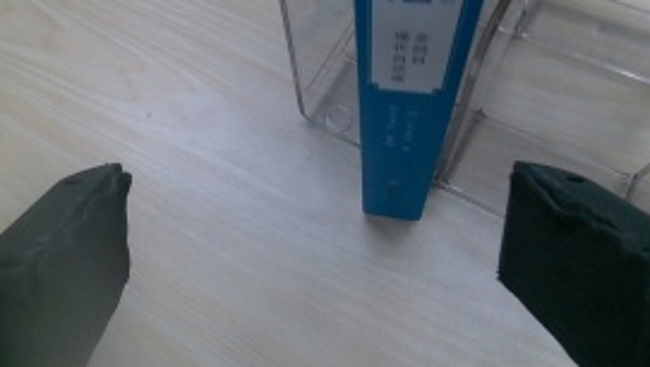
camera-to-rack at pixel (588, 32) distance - 12 inches
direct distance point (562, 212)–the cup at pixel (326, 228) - can't see any cup
